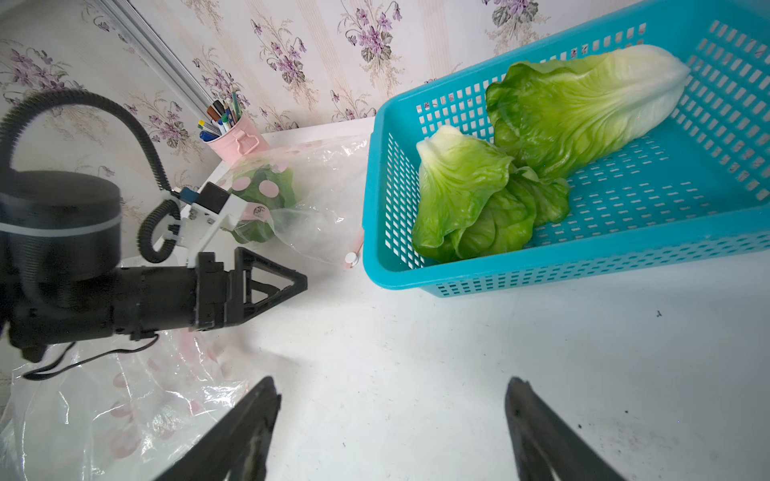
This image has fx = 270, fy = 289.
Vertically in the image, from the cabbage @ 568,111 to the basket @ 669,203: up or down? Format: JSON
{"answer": "down"}
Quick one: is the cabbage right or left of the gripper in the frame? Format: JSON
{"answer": "right"}
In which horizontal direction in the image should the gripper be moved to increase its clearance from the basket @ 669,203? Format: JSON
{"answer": "left"}
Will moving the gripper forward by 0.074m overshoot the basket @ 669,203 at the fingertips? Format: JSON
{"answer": false}
